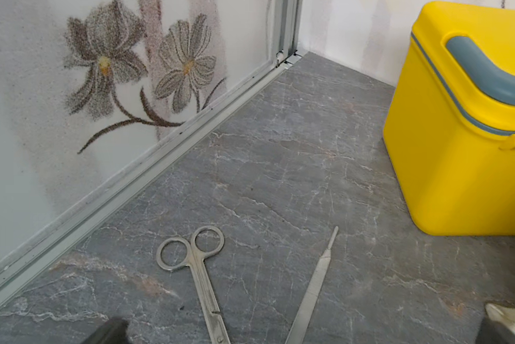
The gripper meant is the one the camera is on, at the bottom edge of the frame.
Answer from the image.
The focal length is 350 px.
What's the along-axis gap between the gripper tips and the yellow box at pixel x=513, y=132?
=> About 145 mm
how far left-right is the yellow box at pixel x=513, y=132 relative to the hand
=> Right by 140 mm
